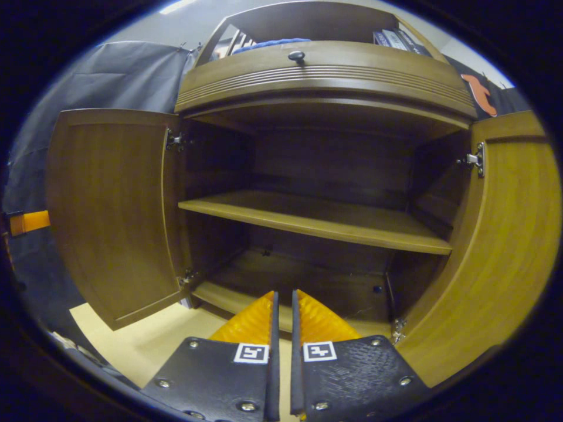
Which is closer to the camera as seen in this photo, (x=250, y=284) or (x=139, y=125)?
(x=139, y=125)

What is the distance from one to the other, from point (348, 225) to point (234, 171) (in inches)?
14.98

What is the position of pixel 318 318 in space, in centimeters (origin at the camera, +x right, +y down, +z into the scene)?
(2.3, 7.5, 9.6)

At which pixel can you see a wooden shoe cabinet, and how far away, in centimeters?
(317, 76), 19.7 centimeters

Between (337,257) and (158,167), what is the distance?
615mm

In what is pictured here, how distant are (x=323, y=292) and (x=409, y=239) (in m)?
0.364

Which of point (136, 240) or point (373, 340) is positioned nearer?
point (373, 340)

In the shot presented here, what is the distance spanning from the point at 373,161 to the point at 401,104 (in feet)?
1.063

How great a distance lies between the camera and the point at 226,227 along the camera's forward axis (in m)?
0.554

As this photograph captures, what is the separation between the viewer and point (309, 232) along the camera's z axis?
0.875 ft

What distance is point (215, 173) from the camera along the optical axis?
452 mm

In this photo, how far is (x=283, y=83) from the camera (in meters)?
0.216

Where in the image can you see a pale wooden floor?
(141, 340)

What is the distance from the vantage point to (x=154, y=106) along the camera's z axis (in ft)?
2.001

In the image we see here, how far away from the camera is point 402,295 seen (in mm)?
359

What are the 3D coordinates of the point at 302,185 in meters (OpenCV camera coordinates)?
(0.067, -0.091, 0.574)

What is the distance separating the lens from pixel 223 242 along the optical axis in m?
0.545

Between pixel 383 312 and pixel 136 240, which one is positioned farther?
pixel 383 312

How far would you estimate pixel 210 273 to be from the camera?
0.501 meters
